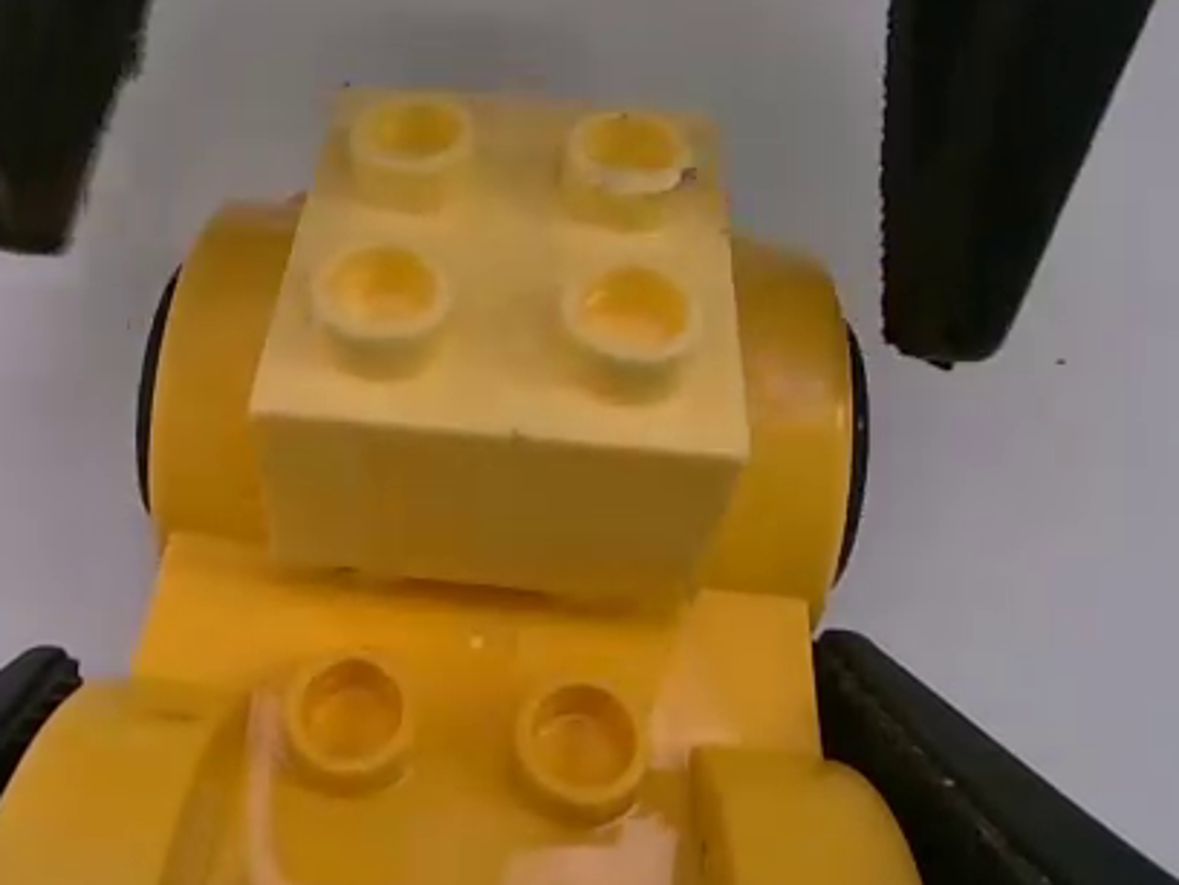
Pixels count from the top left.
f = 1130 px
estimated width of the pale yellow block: 31mm
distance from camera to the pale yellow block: 75mm
